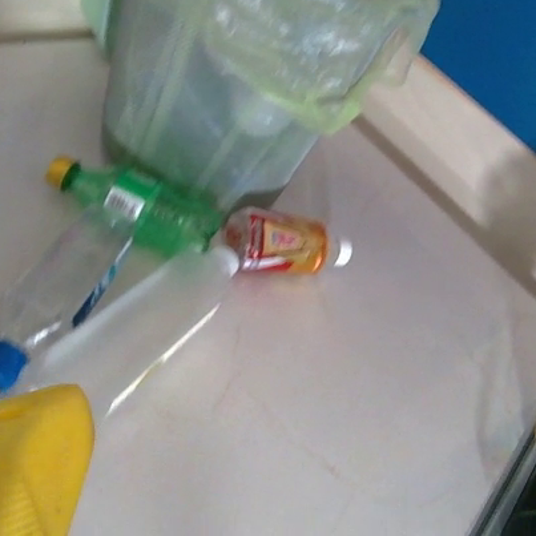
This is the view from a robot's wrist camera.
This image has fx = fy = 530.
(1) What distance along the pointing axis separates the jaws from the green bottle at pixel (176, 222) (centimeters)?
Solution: 35.6
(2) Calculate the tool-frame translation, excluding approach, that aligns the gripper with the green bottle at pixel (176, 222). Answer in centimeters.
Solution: left 12.1 and down 13.9
